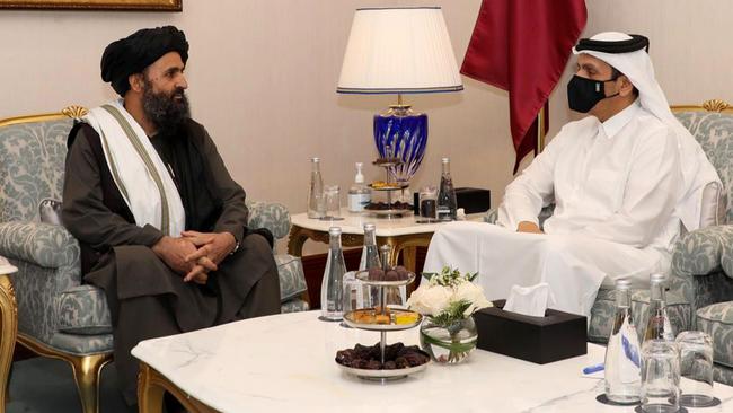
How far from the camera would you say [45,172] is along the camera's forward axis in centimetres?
480

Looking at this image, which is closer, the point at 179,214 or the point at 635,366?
the point at 635,366

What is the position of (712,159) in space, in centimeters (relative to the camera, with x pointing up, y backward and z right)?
(19, -474, 143)

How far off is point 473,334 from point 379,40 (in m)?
2.40

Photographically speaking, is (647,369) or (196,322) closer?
(647,369)

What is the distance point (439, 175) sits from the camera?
676 centimetres

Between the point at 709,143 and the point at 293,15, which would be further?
the point at 293,15

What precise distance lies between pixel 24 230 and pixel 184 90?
1203mm

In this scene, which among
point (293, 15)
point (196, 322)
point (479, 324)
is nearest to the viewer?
point (479, 324)

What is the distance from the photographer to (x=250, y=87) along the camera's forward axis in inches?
237

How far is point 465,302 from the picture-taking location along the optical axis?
3176 millimetres

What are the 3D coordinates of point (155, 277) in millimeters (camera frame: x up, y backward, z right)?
(-261, -4262, -784)

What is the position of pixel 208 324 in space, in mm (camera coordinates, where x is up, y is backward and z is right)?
(-452, -4410, -608)

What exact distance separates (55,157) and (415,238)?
62.4 inches

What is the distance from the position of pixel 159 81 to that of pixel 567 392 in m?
2.44

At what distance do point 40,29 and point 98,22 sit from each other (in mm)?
294

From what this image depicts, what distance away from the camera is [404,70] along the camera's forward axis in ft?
17.3

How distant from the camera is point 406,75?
208 inches

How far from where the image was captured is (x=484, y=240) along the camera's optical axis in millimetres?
4621

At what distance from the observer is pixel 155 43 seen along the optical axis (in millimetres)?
4664

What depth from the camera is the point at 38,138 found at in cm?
484

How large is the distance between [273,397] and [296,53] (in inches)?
137

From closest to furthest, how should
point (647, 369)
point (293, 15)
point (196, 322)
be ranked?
point (647, 369), point (196, 322), point (293, 15)
